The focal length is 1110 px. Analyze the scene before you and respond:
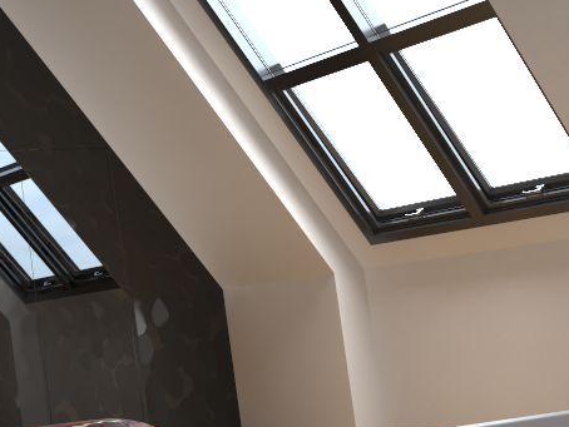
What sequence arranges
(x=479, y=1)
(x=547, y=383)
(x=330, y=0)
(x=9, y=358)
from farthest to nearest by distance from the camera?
1. (x=9, y=358)
2. (x=547, y=383)
3. (x=330, y=0)
4. (x=479, y=1)

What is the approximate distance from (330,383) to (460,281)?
3.57 feet

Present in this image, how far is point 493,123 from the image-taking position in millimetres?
5743

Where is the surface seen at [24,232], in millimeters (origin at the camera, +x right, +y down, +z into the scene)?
(-1573, 114, 6660)

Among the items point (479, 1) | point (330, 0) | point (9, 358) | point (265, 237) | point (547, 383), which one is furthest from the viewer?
point (265, 237)

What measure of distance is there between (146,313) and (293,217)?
49.1 inches

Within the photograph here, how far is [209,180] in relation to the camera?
22.5 feet

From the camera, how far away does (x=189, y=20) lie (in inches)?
248

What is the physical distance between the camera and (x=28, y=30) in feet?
22.3

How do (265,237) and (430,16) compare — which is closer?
(430,16)

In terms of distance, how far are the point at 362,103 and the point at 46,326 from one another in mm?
2332

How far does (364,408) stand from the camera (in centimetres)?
682

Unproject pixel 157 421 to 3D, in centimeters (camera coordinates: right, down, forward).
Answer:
(-82, 134, 710)

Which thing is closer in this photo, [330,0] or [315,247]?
[330,0]

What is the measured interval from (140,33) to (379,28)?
1409 mm

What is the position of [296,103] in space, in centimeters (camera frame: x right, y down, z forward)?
(7, -63, 637)

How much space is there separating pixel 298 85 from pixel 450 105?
3.04 feet

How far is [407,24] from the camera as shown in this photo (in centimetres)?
553

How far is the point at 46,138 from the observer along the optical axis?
22.5ft

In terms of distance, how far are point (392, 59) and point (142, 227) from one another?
7.55ft

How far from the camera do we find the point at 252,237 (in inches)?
276

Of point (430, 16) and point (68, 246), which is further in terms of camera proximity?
point (68, 246)

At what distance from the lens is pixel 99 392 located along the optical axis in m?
6.84
